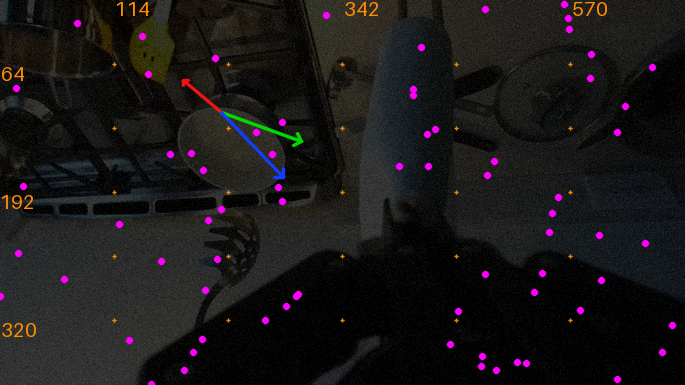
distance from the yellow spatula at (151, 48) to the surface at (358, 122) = 35.0 cm
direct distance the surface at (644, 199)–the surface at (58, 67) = 93.9 cm
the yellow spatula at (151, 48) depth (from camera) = 69.8 cm
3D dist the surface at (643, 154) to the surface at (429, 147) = 71.5 cm
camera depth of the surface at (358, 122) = 82.2 cm
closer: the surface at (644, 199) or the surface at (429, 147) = the surface at (429, 147)
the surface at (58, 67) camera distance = 67.2 cm
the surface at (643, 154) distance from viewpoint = 74.4 cm
